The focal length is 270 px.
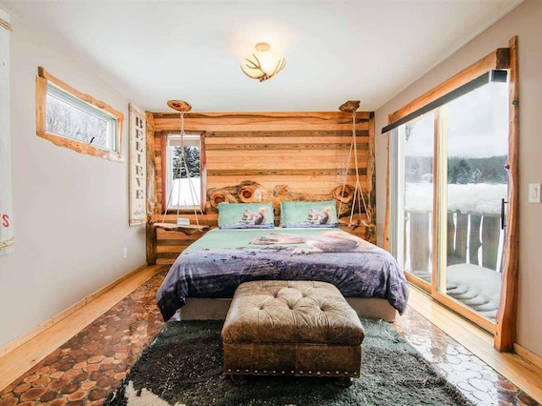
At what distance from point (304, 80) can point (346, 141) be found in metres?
1.43

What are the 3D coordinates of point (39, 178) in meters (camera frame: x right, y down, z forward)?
(-1.79, -0.19, 2.06)

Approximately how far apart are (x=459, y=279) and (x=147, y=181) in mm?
4002

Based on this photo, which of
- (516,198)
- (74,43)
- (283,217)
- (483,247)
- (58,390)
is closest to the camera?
(58,390)

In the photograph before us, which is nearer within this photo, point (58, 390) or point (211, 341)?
point (58, 390)

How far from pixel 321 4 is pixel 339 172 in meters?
2.54

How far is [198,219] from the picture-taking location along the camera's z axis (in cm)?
402

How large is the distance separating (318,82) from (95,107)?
2391mm

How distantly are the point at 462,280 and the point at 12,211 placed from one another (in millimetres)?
3829

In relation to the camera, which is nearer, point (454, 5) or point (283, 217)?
point (454, 5)

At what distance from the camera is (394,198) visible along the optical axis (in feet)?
11.8

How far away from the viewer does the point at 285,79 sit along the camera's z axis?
292cm

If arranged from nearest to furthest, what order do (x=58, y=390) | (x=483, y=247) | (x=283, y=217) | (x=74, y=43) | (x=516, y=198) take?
(x=58, y=390) → (x=516, y=198) → (x=74, y=43) → (x=483, y=247) → (x=283, y=217)

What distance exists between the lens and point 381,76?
2.90 m

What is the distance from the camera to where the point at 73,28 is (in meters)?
1.99

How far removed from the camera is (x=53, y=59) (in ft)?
7.33

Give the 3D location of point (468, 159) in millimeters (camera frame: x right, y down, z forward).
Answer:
(1830, -404, 2581)

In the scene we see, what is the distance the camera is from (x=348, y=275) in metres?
2.09

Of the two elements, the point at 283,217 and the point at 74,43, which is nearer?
the point at 74,43

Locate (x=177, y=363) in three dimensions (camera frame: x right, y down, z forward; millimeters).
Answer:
(-562, 968, 1626)

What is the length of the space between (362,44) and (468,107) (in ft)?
3.97

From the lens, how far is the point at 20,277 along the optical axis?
1889mm

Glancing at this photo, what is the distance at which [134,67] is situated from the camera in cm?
258
